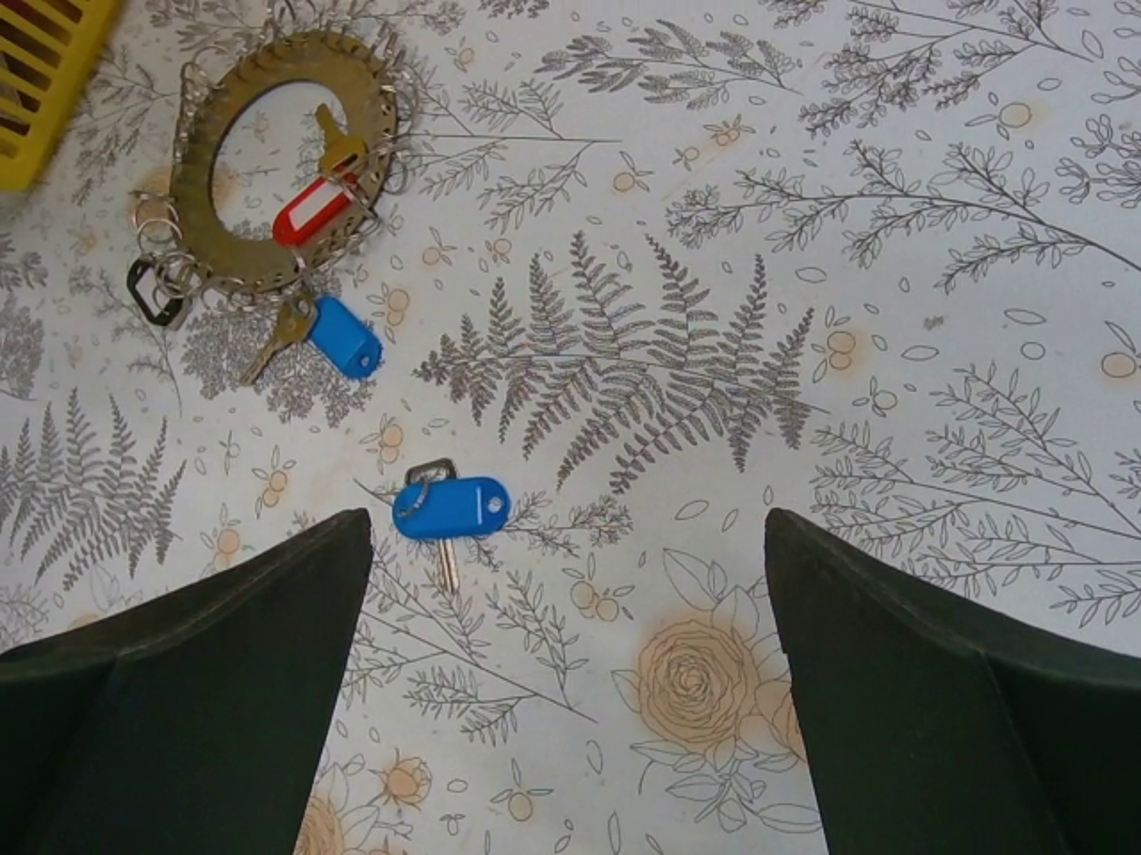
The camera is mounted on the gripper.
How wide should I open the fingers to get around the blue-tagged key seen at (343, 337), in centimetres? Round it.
approximately 2 cm
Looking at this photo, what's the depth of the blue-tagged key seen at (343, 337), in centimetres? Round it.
approximately 31 cm
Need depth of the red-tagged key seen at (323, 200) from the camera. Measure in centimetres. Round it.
approximately 32 cm
